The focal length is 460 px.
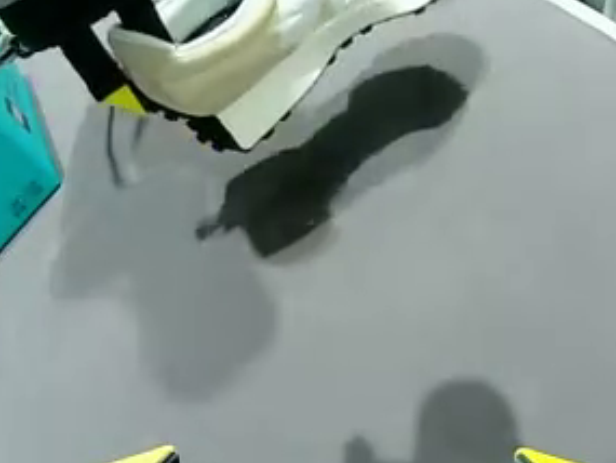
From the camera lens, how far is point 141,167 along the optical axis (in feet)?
1.595

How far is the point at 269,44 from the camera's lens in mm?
258

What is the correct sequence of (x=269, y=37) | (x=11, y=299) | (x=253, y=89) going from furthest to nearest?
(x=11, y=299) > (x=253, y=89) > (x=269, y=37)

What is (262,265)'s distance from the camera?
0.391 metres

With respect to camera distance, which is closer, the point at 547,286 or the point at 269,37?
the point at 269,37

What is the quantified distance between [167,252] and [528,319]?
32.3 cm

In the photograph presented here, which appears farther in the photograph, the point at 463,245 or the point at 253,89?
the point at 463,245

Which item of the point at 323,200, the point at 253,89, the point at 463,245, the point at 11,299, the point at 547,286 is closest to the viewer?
the point at 253,89

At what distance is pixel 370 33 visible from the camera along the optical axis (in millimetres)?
500

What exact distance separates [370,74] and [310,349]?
0.292 meters

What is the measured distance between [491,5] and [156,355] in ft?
1.768

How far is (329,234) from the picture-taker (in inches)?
15.28

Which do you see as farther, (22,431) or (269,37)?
(22,431)

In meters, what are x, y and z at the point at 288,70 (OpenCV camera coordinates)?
(-0.015, -0.105, 0.286)

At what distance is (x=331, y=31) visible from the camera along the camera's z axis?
0.925ft

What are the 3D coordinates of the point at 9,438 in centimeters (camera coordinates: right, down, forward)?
(-33.2, 20.4, 38.0)

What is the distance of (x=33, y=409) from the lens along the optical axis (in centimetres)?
38.7

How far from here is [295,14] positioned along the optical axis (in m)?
0.252

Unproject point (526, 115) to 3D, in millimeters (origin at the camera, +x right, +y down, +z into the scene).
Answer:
(206, -118, 399)

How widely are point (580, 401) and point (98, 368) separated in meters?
0.415

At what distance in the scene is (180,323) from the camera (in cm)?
38.6

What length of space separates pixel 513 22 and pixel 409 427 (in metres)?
0.459

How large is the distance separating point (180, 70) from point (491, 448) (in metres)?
0.322
